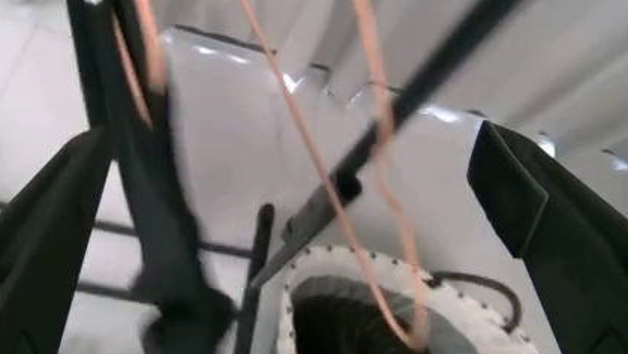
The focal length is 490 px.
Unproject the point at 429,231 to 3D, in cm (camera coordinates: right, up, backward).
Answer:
(29.5, -14.1, -132.5)

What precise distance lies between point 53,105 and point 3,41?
0.23m

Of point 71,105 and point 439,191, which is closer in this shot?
point 71,105

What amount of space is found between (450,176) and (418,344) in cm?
52.9

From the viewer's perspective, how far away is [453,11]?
109.7 centimetres

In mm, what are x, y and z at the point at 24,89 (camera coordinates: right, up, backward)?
(-734, 221, -1145)

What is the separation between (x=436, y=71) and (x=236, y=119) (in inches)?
39.51

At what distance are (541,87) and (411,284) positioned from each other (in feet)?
2.36

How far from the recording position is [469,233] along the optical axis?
4.467 feet

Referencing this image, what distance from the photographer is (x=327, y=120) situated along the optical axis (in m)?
1.35

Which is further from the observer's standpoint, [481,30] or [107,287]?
[107,287]

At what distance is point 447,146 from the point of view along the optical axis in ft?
4.69

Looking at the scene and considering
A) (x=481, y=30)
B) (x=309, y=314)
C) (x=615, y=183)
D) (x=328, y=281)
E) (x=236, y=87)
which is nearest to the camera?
(x=481, y=30)

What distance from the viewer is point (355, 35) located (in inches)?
46.58

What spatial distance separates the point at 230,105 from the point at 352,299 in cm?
59.3

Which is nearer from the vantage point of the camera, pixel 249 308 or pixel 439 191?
pixel 249 308

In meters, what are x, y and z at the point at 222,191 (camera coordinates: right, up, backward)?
(-0.231, -0.035, -1.203)

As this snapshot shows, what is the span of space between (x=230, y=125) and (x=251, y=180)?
0.528 feet

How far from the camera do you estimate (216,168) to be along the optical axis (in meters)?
1.22

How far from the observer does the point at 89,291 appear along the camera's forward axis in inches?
40.93

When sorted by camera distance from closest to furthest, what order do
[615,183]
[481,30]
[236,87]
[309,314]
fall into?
[481,30], [309,314], [236,87], [615,183]

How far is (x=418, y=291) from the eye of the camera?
0.85 meters

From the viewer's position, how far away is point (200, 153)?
1.22 metres
